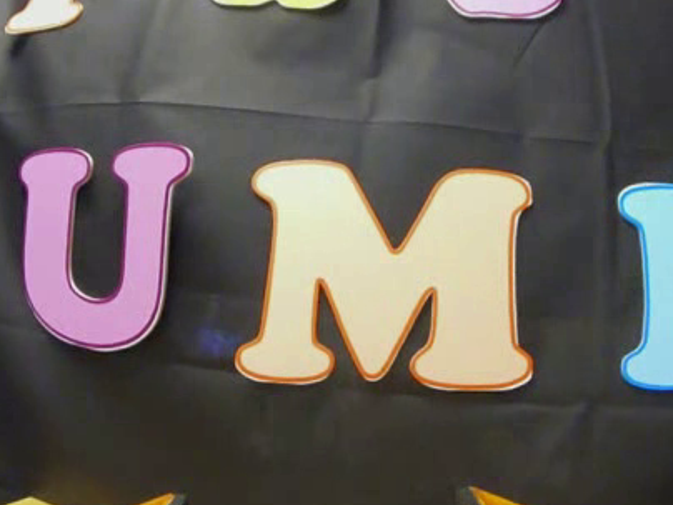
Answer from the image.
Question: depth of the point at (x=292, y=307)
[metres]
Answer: The point at (x=292, y=307) sits about 0.660 m away.

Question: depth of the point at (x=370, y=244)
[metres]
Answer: The point at (x=370, y=244) sits about 0.673 m away.

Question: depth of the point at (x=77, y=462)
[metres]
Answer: The point at (x=77, y=462) sits about 0.668 m away.

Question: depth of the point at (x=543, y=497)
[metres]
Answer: The point at (x=543, y=497) sits about 0.600 m away.

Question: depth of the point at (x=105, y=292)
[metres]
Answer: The point at (x=105, y=292) sits about 0.677 m away.

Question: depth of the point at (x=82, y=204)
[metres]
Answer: The point at (x=82, y=204) sits about 0.703 m away.

